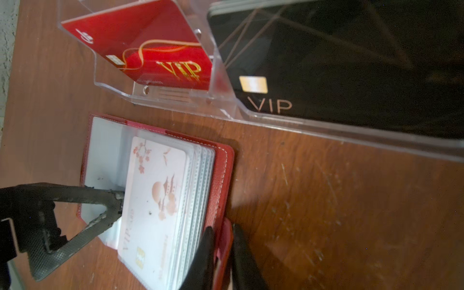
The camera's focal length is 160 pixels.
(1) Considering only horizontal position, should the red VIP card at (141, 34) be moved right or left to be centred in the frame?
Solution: right
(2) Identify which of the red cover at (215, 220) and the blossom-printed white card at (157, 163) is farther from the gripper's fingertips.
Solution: the blossom-printed white card
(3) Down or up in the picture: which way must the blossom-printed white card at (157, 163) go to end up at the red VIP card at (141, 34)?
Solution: up
